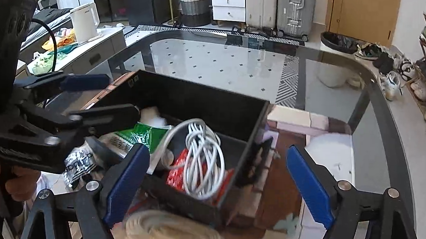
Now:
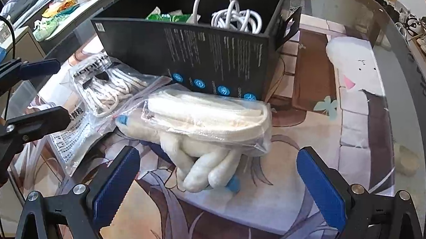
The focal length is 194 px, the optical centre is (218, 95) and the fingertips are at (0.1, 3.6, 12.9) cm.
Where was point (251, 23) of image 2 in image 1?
[215, 173]
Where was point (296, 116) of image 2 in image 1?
[256, 234]
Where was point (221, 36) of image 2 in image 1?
[183, 195]
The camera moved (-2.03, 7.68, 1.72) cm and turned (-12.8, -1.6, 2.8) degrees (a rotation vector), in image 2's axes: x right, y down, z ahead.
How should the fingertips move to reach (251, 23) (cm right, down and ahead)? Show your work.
Match in image 1: (215, 173)
Lens distortion: too large to triangulate
Estimated depth: about 12.8 cm
Right of the camera: about 2.3 cm
Down from the camera: about -5.1 cm
Offset = (right, down, depth) - fingertips = (2.3, -5.1, 12.8) - (0.1, 3.6, 12.9) = (2.2, -8.7, -0.1) cm
Between the fingers? no
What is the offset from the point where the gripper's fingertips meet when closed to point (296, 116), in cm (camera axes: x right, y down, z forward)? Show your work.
Match in image 1: (256, 234)
Lens distortion: too large to triangulate
Estimated depth: about 15.0 cm
Right of the camera: about 6.4 cm
Down from the camera: about 1.7 cm
Offset = (right, down, depth) - fingertips = (6.4, 1.7, 15.0) - (0.1, 3.6, 12.9) = (6.3, -1.9, 2.1) cm
Between the fingers? no
